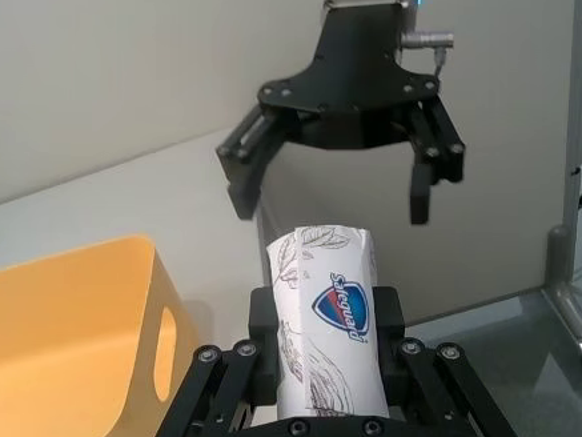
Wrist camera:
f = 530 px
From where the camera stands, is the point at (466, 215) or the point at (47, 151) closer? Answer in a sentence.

Comparing how far the point at (466, 215) and the point at (47, 151) are from the camera, the nearer is the point at (47, 151).

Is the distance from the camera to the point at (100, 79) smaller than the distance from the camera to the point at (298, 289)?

no

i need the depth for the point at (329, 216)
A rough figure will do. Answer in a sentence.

The estimated depth of the point at (329, 216) from the camera is 104 centimetres.

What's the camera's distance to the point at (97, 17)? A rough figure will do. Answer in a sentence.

The distance from the camera to the point at (97, 17) is 73 centimetres.

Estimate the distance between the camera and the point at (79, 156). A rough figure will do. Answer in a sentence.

In camera coordinates, the point at (79, 156) has a depth of 85 centimetres.

